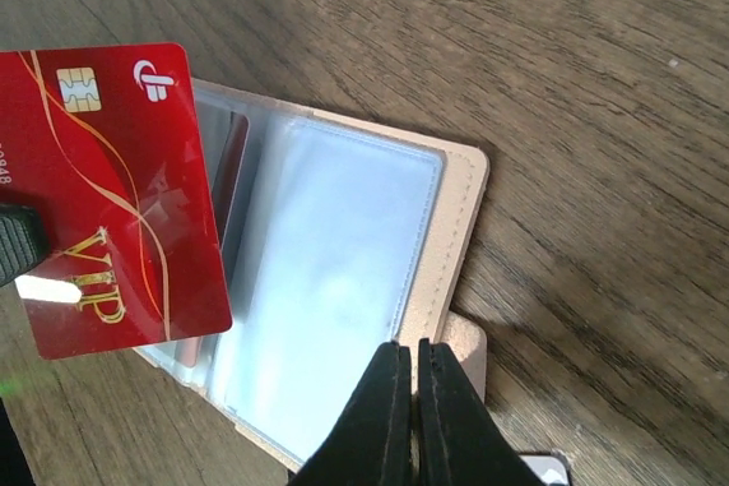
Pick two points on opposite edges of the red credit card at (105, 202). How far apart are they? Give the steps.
Actual span ~ 8.3 cm
Endpoints: (80, 49), (130, 346)
Apparent span = sqrt((130 - 80)**2 + (346 - 49)**2) = 301 px
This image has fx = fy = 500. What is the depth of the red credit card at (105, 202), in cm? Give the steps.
Distance = focal length * actual span / apparent span = 500 * 8.3 / 301 = 13.8 cm
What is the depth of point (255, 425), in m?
0.154
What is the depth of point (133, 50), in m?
0.126
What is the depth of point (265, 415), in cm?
15.2
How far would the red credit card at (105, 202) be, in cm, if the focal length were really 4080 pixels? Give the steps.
Distance = focal length * actual span / apparent span = 4080 * 8.3 / 301 = 112.5 cm
